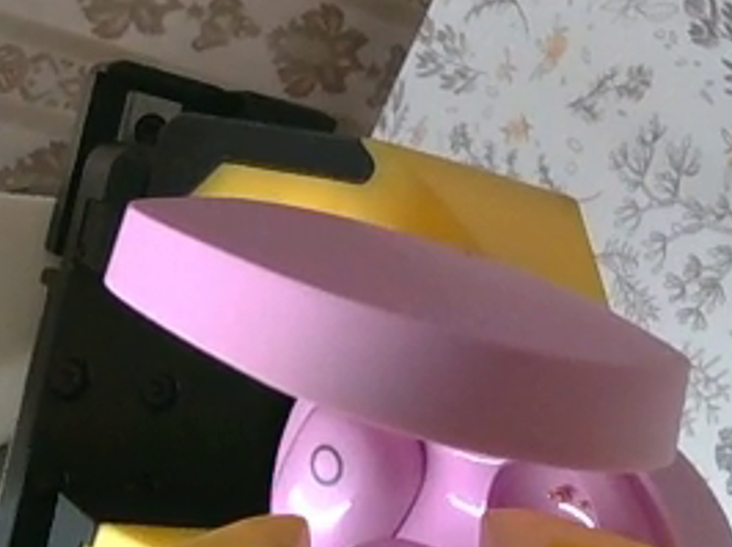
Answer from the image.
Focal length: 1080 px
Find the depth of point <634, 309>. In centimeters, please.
47.2 cm from the camera.
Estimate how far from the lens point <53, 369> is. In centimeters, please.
About 16.5 cm.
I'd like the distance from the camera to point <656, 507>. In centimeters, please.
Maybe 9.4 cm.
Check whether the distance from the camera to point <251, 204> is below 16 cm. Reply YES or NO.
YES
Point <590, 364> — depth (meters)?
That's 0.076 m.
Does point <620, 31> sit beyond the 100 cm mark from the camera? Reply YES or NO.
NO
